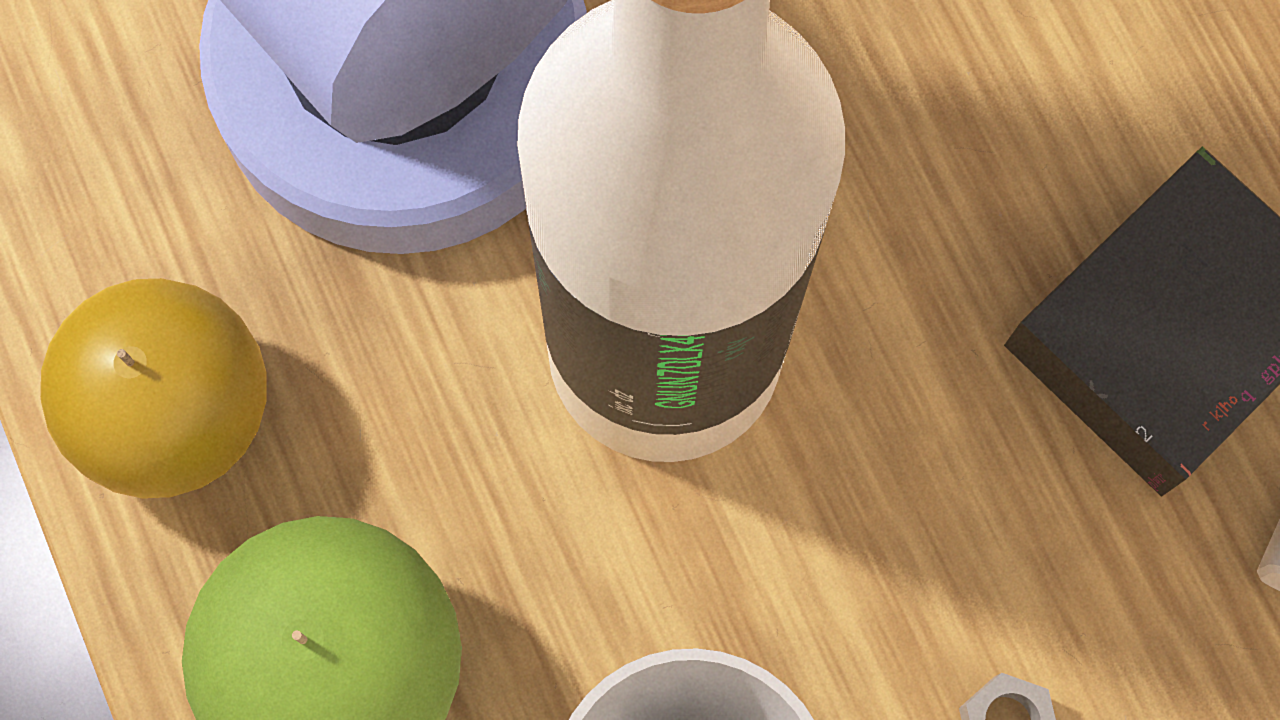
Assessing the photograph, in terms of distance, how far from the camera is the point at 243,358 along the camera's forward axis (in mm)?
578

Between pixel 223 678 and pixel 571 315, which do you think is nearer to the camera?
pixel 571 315

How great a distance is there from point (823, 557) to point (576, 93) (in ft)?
0.787

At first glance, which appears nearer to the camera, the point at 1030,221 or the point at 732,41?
the point at 732,41

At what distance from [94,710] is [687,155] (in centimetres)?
97.4

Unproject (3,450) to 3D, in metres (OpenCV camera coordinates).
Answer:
(-0.431, 0.061, 1.308)

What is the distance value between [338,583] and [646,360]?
112 millimetres

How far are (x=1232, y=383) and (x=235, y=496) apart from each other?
0.314 m

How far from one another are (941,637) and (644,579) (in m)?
0.095

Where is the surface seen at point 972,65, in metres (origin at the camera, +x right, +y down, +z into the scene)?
(0.112, -0.100, 0.654)

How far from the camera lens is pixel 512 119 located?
0.610 metres

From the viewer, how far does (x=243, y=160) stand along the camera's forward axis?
609mm

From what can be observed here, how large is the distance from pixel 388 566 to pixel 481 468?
0.077 meters

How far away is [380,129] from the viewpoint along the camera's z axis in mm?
527

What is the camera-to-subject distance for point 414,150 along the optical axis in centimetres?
60.7

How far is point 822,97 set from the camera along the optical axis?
43.4 centimetres

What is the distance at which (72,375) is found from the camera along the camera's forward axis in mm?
564

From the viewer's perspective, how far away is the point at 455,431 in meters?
0.620

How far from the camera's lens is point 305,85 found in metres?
0.499

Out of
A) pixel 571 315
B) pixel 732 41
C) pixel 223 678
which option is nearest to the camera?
pixel 732 41

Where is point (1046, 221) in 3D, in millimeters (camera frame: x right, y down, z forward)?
(134, -46, 640)

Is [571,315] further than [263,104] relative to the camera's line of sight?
No

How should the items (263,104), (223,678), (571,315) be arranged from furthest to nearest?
(263,104) > (223,678) > (571,315)
